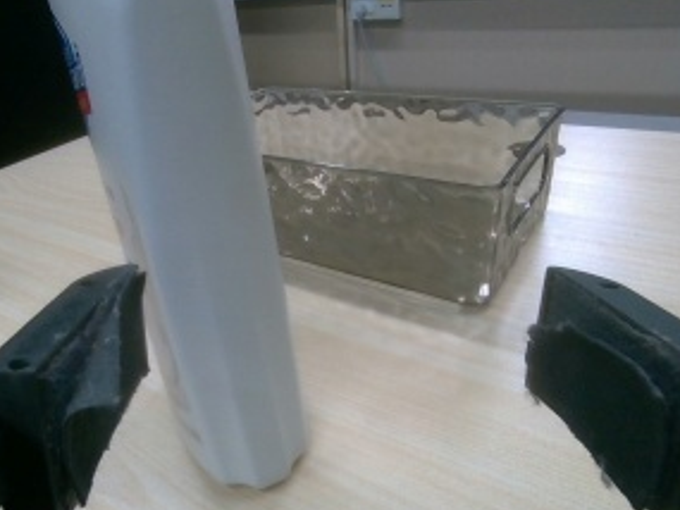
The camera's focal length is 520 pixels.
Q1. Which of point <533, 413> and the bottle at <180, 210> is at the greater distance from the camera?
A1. Point <533, 413>

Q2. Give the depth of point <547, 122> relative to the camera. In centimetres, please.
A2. 34.2 cm

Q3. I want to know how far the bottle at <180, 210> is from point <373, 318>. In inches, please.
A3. 6.8 in

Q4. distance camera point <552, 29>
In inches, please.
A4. 60.0 in

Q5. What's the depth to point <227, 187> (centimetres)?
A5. 14.5 cm

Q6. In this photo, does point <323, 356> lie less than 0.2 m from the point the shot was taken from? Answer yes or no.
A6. No

